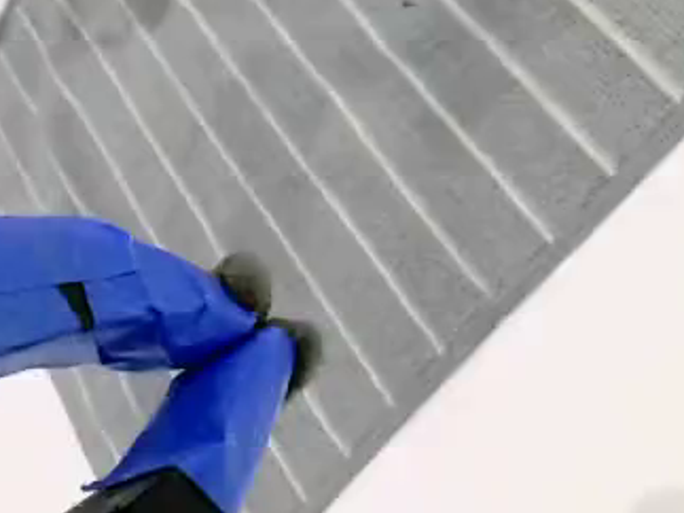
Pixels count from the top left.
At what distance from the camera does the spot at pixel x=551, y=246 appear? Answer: 26.9 centimetres.
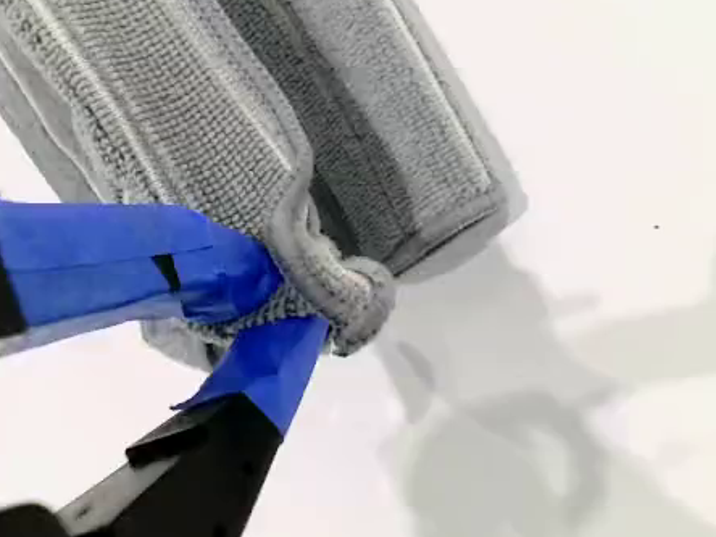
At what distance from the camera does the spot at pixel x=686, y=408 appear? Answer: 17.6 centimetres.
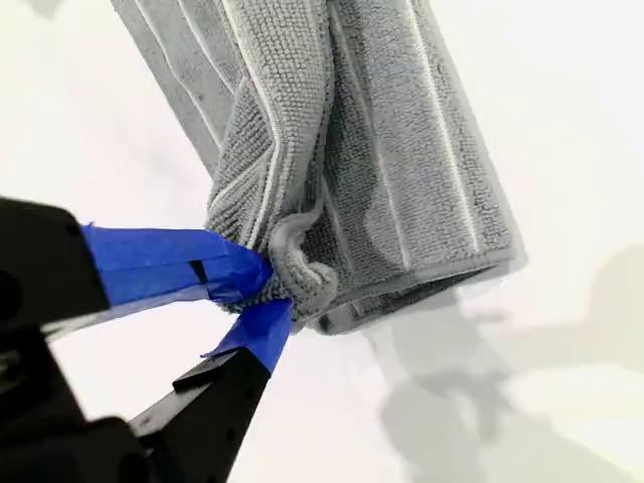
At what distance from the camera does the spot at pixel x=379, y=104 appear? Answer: 16.3 centimetres.
